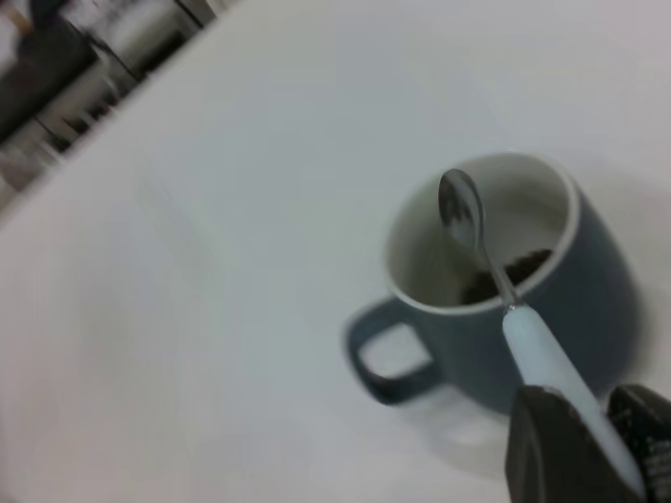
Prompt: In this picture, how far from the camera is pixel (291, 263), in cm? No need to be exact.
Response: approx. 43 centimeters

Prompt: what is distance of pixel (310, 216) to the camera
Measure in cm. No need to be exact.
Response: approx. 44 centimeters

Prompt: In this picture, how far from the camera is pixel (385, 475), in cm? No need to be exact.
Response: approx. 30 centimeters

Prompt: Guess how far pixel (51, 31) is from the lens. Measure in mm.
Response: approx. 1288 millimeters

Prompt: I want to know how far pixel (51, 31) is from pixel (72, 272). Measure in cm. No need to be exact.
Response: approx. 90 centimeters

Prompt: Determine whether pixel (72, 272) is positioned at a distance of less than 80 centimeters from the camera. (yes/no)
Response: yes

